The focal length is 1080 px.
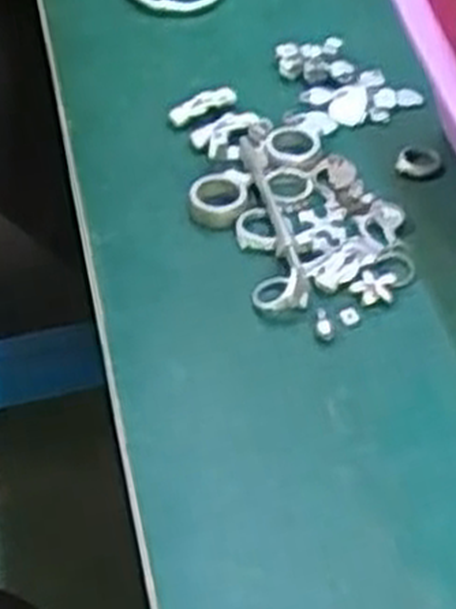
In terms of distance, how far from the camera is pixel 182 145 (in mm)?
519

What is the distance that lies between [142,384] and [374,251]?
0.388 ft

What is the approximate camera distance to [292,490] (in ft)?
1.220

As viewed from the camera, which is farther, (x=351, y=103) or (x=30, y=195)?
(x=30, y=195)

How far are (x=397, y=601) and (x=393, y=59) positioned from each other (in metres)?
0.302

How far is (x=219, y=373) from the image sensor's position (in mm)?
411

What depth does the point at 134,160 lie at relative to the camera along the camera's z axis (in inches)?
19.95

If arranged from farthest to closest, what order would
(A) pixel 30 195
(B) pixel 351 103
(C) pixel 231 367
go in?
1. (A) pixel 30 195
2. (B) pixel 351 103
3. (C) pixel 231 367

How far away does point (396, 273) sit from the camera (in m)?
0.450

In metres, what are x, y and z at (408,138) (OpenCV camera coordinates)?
(0.087, -0.079, 0.520)

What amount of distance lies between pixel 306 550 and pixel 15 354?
0.828 meters

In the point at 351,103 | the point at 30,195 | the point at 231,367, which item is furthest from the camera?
the point at 30,195

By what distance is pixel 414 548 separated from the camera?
357 millimetres

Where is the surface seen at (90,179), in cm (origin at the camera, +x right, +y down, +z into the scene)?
(-6.4, -5.8, 50.1)

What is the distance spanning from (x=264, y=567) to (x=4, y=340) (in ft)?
2.748

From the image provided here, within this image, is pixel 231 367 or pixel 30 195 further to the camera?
pixel 30 195

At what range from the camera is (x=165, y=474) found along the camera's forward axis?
14.76 inches

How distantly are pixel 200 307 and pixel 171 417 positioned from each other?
5.8cm

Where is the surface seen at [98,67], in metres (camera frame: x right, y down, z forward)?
(-0.067, -0.124, 0.564)

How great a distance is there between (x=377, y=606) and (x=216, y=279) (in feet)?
0.523

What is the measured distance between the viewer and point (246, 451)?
381 millimetres

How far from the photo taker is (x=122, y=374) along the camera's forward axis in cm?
41.8
